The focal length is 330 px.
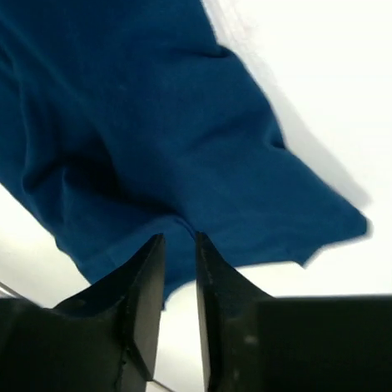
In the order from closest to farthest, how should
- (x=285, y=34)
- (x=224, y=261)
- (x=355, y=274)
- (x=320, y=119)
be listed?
(x=224, y=261) < (x=285, y=34) < (x=320, y=119) < (x=355, y=274)

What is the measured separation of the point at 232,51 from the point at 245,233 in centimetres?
12.5

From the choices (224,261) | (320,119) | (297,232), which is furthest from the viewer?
(297,232)

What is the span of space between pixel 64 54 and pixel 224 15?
89mm

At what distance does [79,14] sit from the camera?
16.9cm

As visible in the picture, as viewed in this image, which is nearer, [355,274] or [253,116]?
[253,116]

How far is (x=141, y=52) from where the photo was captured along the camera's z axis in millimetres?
181

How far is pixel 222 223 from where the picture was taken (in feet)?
0.767

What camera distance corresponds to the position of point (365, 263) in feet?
0.955

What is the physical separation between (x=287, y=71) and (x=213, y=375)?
0.562 ft

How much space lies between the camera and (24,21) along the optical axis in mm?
169

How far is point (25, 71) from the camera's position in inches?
7.34

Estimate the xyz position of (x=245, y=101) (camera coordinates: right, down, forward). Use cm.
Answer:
(2.9, -5.6, 19.8)

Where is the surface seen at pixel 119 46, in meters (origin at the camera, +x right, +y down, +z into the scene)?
(-0.042, -0.082, 0.179)

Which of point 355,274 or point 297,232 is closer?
point 297,232

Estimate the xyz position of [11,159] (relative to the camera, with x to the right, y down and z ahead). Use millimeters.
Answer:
(-126, -24, 222)

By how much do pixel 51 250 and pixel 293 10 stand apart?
0.838 feet

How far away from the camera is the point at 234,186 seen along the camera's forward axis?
0.217 meters

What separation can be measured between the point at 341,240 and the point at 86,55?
0.220m

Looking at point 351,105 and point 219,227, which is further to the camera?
point 219,227

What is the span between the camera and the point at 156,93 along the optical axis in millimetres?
191

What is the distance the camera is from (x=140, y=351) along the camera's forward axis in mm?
74

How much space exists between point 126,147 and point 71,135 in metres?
0.039
